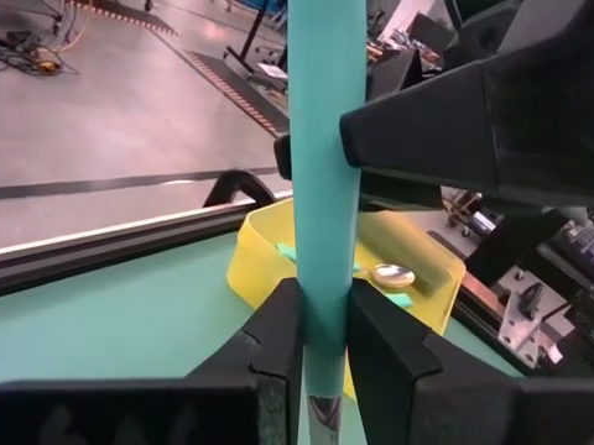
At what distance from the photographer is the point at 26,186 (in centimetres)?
150.8

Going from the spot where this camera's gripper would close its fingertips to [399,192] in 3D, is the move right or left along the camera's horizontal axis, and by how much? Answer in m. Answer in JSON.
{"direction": "right", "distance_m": 0.027}

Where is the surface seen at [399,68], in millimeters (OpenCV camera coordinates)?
(38, -57, 150)

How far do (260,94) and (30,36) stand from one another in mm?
1925

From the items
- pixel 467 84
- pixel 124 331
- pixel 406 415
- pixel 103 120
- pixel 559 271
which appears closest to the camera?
pixel 406 415

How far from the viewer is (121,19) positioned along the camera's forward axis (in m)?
3.685

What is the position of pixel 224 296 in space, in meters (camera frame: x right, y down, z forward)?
(-0.062, 0.063, 0.341)

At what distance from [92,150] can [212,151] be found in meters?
0.759

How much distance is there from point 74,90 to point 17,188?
3.434ft

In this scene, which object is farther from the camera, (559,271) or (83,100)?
(83,100)

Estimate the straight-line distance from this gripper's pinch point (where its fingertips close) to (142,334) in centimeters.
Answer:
20.8

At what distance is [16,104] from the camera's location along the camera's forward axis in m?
1.906

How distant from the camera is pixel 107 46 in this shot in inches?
119.13

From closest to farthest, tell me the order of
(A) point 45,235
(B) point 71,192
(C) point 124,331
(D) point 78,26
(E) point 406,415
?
1. (E) point 406,415
2. (C) point 124,331
3. (A) point 45,235
4. (B) point 71,192
5. (D) point 78,26

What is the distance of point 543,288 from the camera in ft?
2.261

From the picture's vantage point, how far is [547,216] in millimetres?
791

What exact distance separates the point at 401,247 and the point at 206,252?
0.263m

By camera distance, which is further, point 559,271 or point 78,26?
point 78,26

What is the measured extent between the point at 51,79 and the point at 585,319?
266.0 cm

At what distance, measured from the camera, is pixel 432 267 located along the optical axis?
503 mm

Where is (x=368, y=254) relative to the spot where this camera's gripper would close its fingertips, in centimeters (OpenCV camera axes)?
(8.5, 2.1, 41.4)

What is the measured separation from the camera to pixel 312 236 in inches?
3.55

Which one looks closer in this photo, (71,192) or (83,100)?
(71,192)

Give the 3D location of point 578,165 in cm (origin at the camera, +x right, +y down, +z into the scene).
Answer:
(6.8, -1.4, 9.8)

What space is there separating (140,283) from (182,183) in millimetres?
1831

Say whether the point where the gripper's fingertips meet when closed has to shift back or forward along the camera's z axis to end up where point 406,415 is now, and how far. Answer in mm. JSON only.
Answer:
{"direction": "back", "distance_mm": 47}

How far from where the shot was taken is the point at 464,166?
0.095 m
